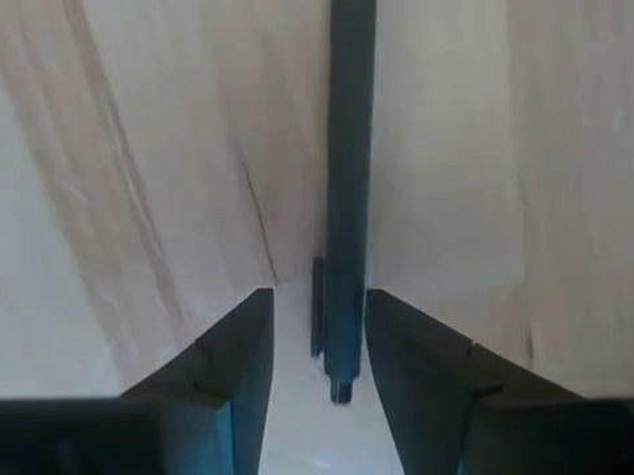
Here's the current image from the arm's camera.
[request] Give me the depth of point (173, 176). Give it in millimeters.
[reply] Its depth is about 105 millimeters.
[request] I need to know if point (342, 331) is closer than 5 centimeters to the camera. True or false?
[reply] false
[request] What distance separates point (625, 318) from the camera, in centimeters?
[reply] 12.7 centimeters from the camera.
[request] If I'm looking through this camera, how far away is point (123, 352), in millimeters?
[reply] It's about 117 millimeters away.
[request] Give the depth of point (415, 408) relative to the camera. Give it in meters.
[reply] It's 0.075 meters away.
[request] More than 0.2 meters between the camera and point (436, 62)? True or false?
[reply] false
